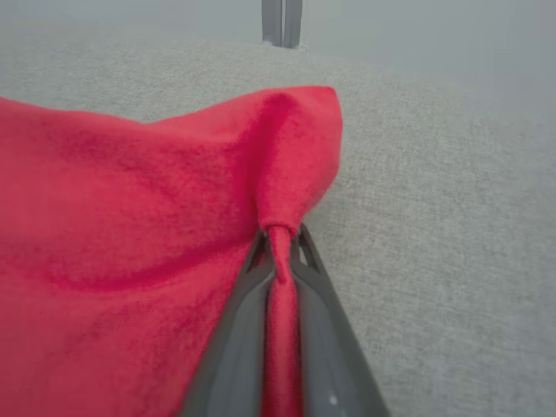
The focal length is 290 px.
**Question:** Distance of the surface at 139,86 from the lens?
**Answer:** I'd estimate 20.8 centimetres.

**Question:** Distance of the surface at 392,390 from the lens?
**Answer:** I'd estimate 9.9 centimetres.

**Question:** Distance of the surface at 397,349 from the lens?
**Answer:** I'd estimate 10.7 centimetres.

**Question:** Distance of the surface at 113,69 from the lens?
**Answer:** I'd estimate 22.3 centimetres.

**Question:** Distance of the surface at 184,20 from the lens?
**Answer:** I'd estimate 57.8 centimetres.

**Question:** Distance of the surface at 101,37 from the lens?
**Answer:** I'd estimate 26.5 centimetres.

